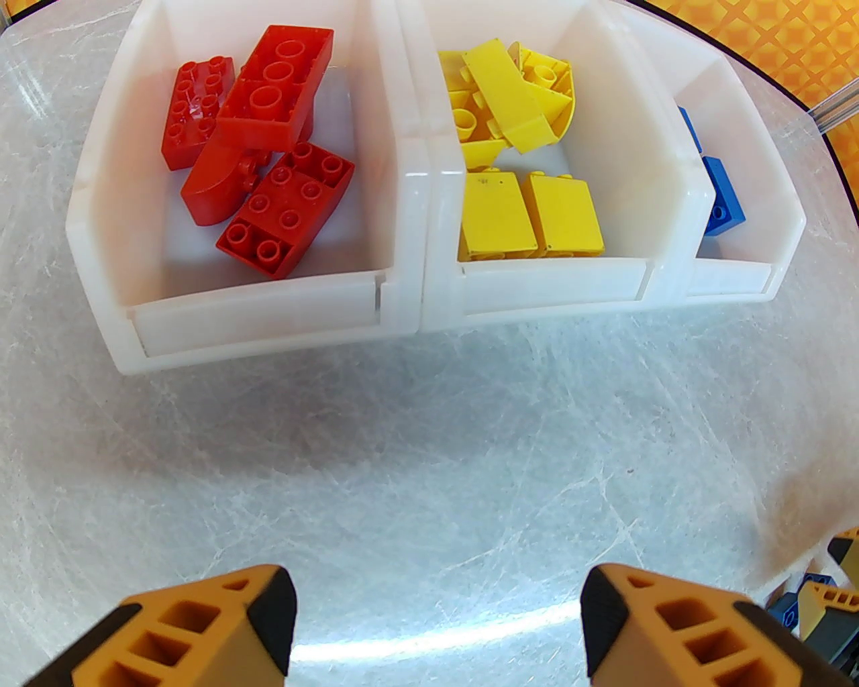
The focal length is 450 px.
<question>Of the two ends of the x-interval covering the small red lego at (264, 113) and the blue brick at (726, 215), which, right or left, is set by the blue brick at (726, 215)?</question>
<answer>Right</answer>
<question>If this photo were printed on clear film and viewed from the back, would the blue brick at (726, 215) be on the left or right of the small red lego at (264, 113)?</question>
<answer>Left</answer>
